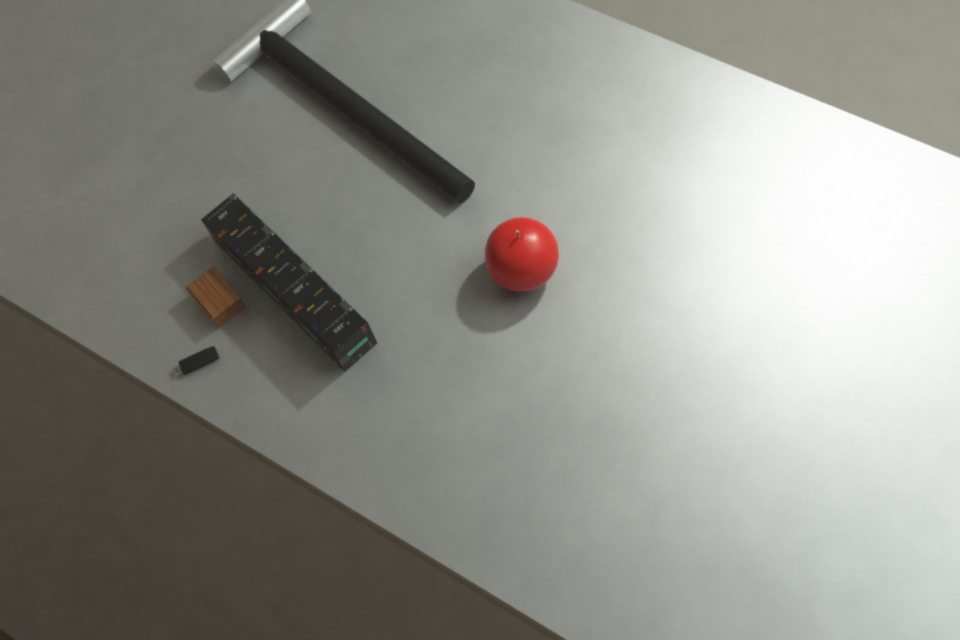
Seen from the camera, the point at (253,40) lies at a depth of 46 inches.
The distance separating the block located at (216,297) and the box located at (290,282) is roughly 3 inches.
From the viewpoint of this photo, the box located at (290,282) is 40 inches away.
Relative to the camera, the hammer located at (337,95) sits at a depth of 44 inches.
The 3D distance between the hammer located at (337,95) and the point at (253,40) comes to 5 inches.
